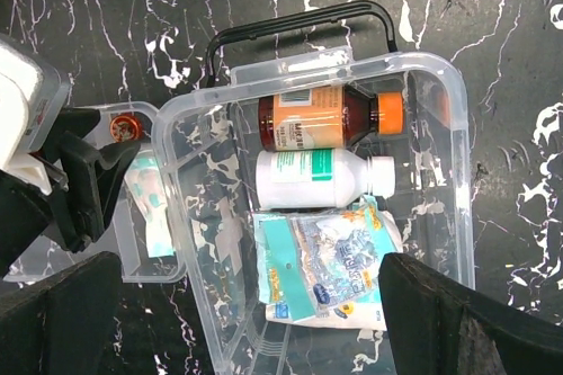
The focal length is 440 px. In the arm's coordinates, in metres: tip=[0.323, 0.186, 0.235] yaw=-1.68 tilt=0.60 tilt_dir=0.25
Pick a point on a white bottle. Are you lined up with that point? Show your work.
White bottle: at (309, 178)
Where the gripper would land if lowered straight down: (314, 154)
Error right in the picture ≈ -0.002 m
Error up in the picture ≈ -0.016 m
Picture right, in the arm's axes = (cos(yaw), sin(yaw)) = (cos(-1.68), sin(-1.68)) = (-0.109, -0.994)
Picture up, in the arm's axes = (-sin(yaw), cos(yaw)) = (0.994, -0.109)
Move = error right × picture right + error up × picture up = -0.002 × (-0.109, -0.994) + (-0.016) × (0.994, -0.109) = (-0.016, 0.004) m
Goal = tip + move = (0.323, 0.186) + (-0.016, 0.004) = (0.307, 0.190) m
Length of the move = √((-0.016)² + 0.004²) = 0.016 m
Lined up (within 0.02 m)? 0.016 < 0.02, so yes
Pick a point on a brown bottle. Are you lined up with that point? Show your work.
Brown bottle: at (329, 116)
Where the gripper would land if lowered straight down: (314, 154)
Error right in the picture ≈ 0.010 m
Error up in the picture ≈ 0.028 m
Picture right, in the arm's axes = (cos(yaw), sin(yaw)) = (cos(-1.68), sin(-1.68)) = (-0.109, -0.994)
Picture up, in the arm's axes = (-sin(yaw), cos(yaw)) = (0.994, -0.109)
Move = error right × picture right + error up × picture up = 0.010 × (-0.109, -0.994) + 0.028 × (0.994, -0.109) = (0.027, -0.013) m
Goal = tip + move = (0.323, 0.186) + (0.027, -0.013) = (0.350, 0.173) m
Length of the move = √(0.027² + (-0.013)²) = 0.030 m
Lined up (within 0.02 m)? 0.030 ≥ 0.02, so no
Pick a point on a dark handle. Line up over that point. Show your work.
Dark handle: at (351, 9)
Where the gripper would land if lowered straight down: (314, 154)
Error right in the picture ≈ 0.022 m
Error up in the picture ≈ 0.091 m
Picture right, in the arm's axes = (cos(yaw), sin(yaw)) = (cos(-1.68), sin(-1.68)) = (-0.109, -0.994)
Picture up, in the arm's axes = (-sin(yaw), cos(yaw)) = (0.994, -0.109)
Move = error right × picture right + error up × picture up = 0.022 × (-0.109, -0.994) + 0.091 × (0.994, -0.109) = (0.088, -0.032) m
Goal = tip + move = (0.323, 0.186) + (0.088, -0.032) = (0.411, 0.154) m
Length of the move = √(0.088² + (-0.032)²) = 0.094 m
Already lined up (within 0.02 m)? 0.094 ≥ 0.02, so no
